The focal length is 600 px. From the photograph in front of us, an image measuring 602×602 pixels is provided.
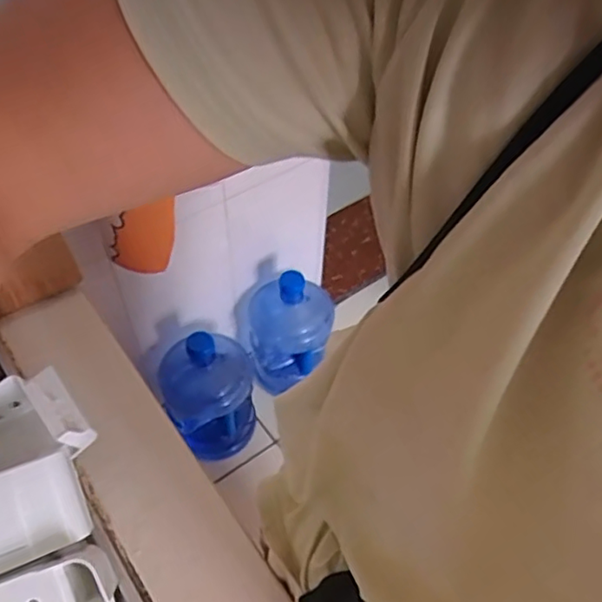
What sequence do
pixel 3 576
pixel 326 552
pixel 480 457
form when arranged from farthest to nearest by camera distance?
pixel 3 576 > pixel 326 552 > pixel 480 457

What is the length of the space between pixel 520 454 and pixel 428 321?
2.18 inches

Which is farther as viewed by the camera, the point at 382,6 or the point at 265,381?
the point at 265,381

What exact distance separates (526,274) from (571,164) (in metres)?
0.034

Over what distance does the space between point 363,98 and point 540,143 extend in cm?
6.1

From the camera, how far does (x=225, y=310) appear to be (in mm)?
1361

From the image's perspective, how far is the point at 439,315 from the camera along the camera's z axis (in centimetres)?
20.7

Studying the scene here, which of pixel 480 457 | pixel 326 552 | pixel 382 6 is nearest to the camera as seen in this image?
pixel 382 6

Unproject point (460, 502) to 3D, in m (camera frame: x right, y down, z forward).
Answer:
(0.065, 0.083, 0.245)

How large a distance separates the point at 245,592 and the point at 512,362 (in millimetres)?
464

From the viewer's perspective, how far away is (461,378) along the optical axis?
210 millimetres

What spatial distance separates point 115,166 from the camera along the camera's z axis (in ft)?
0.667

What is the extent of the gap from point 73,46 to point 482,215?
0.139 m

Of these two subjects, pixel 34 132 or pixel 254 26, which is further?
pixel 34 132

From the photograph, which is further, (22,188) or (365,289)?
(365,289)

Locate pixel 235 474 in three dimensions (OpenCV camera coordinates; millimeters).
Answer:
(-153, 403, 1395)

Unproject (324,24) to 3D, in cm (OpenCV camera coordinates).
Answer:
(0.7, -8.2, 17.7)

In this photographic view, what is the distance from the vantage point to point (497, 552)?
0.781 ft

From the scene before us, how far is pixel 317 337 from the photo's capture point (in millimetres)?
1297

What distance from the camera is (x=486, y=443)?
21.6 cm

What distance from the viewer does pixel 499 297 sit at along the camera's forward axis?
0.615 ft

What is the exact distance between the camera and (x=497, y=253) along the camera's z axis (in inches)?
7.20

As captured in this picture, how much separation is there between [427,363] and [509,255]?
0.187 ft
